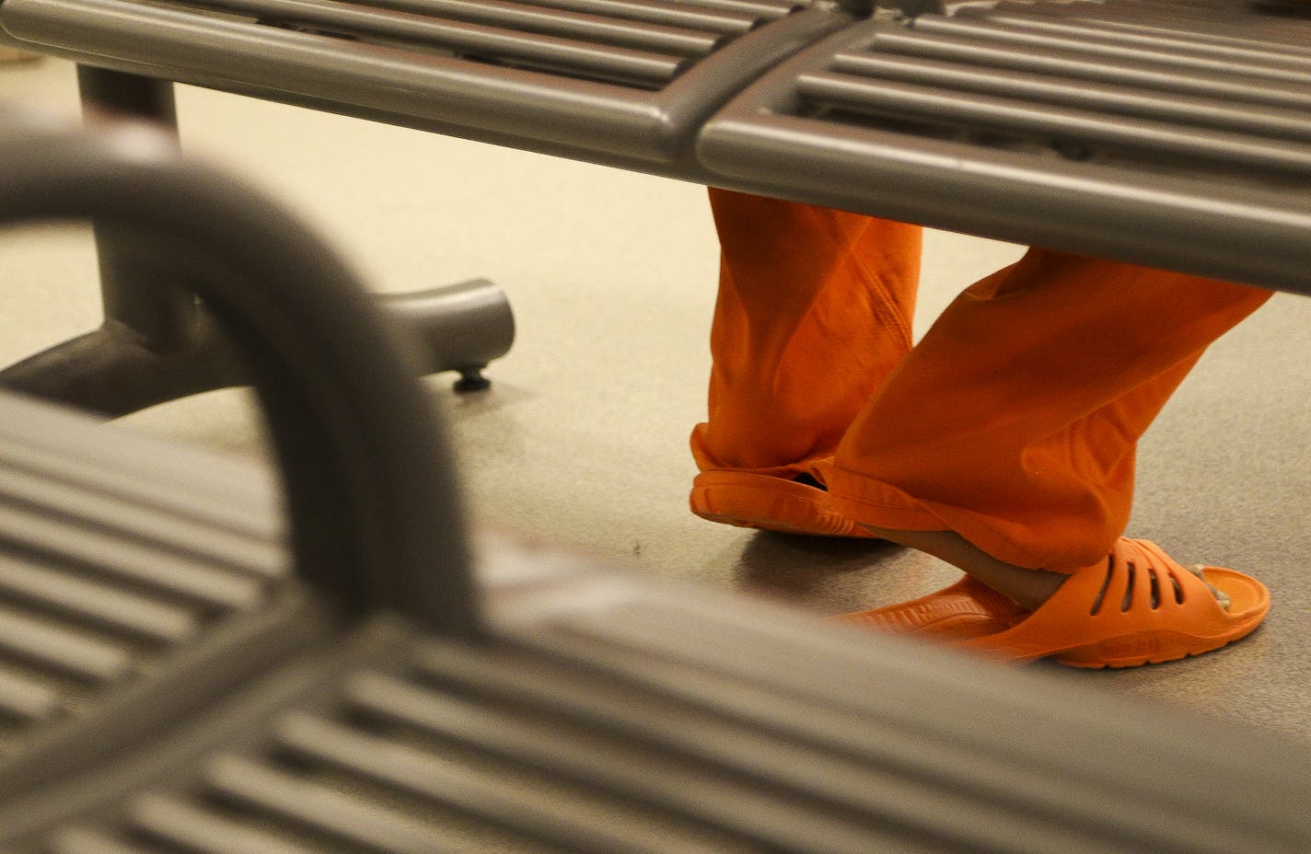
### How far does the orange rubber sandal at column 1131, row 613 lie from the point of view of this shot in m?
1.41

